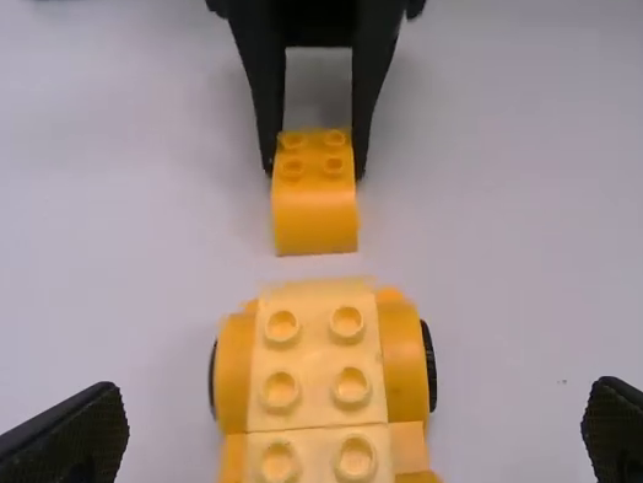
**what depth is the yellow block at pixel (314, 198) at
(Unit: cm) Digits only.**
17.8

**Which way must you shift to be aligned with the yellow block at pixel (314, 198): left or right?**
left

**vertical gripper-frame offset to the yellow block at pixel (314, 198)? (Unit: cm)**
0.6 up

